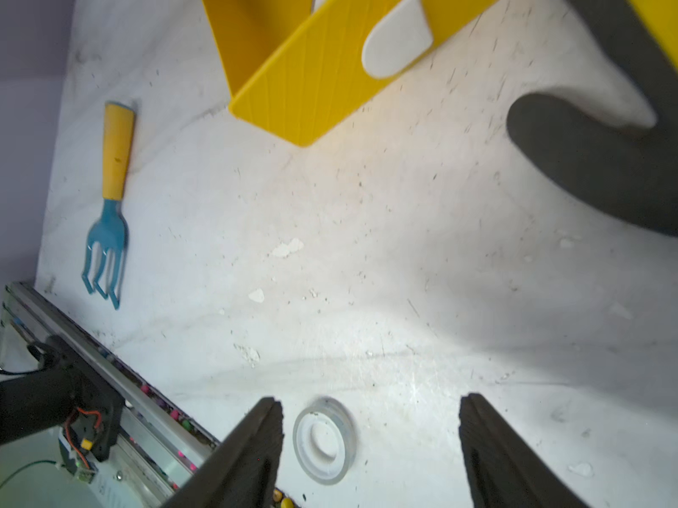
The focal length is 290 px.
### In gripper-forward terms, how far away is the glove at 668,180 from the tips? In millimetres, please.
47 millimetres

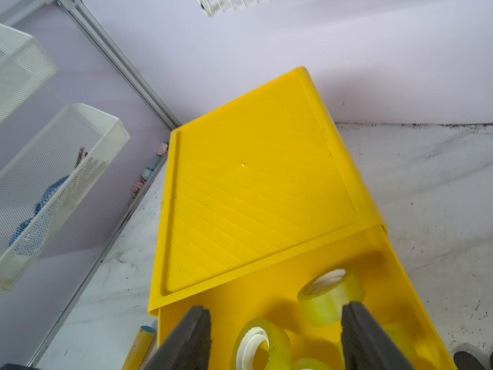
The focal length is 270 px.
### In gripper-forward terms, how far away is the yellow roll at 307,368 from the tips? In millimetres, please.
47 millimetres

